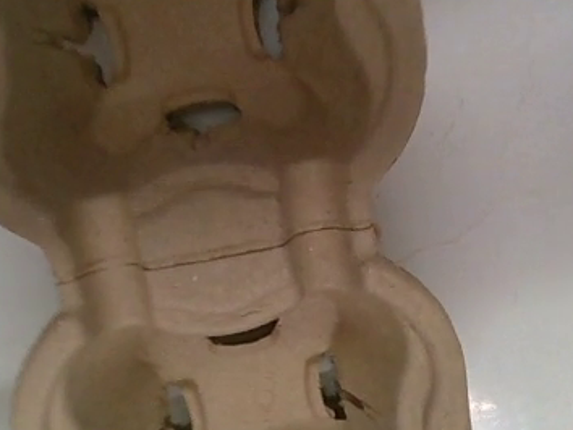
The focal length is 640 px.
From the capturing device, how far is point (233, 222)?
0.142m

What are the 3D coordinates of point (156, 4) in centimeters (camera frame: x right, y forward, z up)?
(-3.5, 17.4, 5.7)

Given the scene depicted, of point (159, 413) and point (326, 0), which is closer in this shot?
point (326, 0)

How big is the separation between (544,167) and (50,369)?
0.510 ft

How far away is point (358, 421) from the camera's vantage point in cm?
18.1

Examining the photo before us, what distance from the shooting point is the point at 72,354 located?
14.6 centimetres

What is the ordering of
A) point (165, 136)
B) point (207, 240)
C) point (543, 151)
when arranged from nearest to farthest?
point (207, 240), point (165, 136), point (543, 151)

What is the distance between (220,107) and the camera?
0.183m

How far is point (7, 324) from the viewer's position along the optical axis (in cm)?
20.2

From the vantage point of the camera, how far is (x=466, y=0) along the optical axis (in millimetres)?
193

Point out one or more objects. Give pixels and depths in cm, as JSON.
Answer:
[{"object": "cup carrier", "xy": [216, 251], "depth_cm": 14.2}]

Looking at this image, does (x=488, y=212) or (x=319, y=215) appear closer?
(x=319, y=215)

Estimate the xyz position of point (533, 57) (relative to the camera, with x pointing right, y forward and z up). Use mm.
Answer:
(77, 196, 49)

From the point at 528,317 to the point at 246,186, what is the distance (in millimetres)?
119

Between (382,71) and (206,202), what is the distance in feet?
0.160

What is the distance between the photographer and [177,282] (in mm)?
143

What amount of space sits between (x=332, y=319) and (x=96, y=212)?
0.078m

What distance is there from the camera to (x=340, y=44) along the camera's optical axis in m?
0.146
